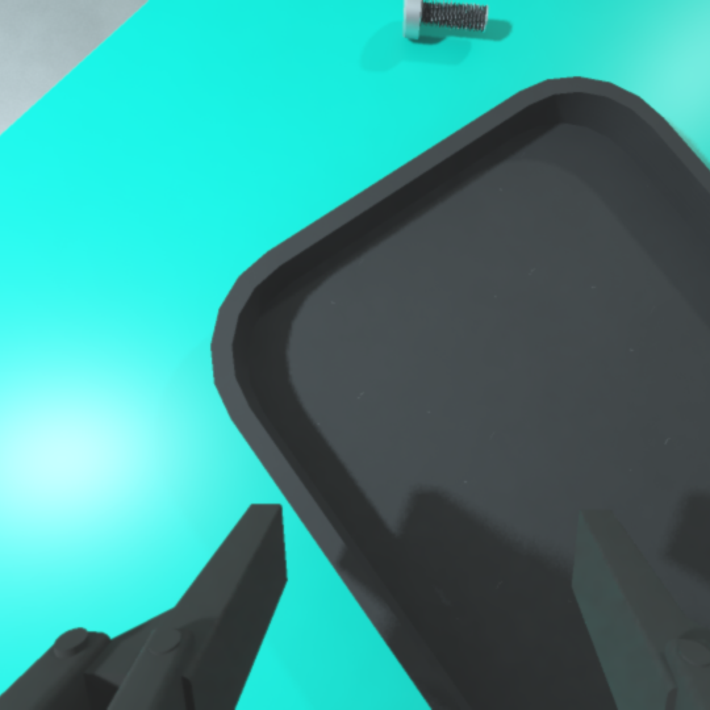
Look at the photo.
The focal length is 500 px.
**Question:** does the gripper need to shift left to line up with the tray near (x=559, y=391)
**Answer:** No

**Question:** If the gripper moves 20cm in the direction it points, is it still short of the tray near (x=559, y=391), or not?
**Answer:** No

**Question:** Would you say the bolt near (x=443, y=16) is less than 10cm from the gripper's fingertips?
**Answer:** No

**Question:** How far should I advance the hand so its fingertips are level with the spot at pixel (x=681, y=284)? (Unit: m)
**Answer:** 0.092m from the fingertips.

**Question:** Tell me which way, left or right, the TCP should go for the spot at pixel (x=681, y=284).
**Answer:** My answer: right.

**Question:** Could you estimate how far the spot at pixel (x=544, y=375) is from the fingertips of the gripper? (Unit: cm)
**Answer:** It's 8.5cm.

